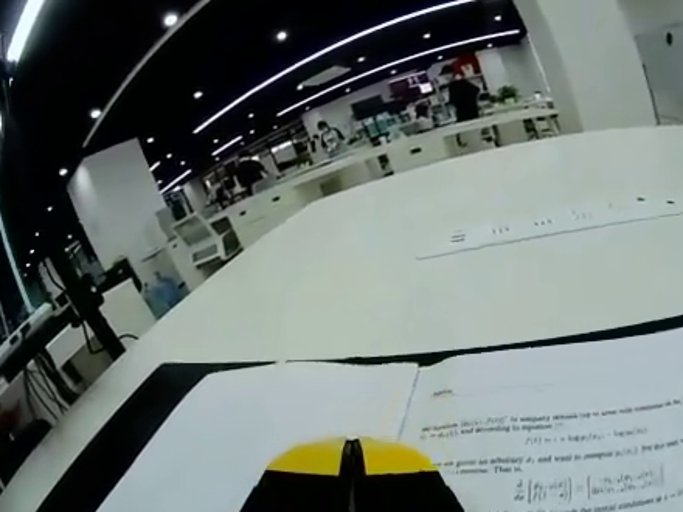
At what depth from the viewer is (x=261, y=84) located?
4775mm

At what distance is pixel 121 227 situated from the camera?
12.568 feet

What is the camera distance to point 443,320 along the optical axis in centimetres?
19.5

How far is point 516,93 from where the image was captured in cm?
431.6

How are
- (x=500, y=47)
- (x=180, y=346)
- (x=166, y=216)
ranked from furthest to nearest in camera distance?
(x=500, y=47) > (x=166, y=216) > (x=180, y=346)

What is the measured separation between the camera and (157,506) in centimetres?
11.9

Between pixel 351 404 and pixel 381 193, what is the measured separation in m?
0.587

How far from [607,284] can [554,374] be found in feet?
0.300

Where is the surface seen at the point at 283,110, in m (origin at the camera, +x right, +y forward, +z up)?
(-1.062, 5.595, 2.712)

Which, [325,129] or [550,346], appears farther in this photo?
[325,129]

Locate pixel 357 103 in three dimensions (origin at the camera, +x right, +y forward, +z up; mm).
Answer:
(275, 5313, 2698)

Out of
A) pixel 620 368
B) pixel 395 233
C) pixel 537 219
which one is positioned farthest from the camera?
pixel 395 233

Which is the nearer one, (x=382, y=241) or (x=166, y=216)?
(x=382, y=241)

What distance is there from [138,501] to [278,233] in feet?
2.094

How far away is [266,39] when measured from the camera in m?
3.812

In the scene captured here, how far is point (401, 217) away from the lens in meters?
0.452

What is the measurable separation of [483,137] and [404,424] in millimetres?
4668

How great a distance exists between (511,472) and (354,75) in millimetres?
6703

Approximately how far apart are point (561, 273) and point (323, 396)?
0.171 meters

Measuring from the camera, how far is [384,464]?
7.8cm

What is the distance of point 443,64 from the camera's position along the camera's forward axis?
18.454 feet

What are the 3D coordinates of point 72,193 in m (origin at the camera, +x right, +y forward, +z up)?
(-4.095, 3.708, 1.136)

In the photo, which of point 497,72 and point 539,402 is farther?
point 497,72
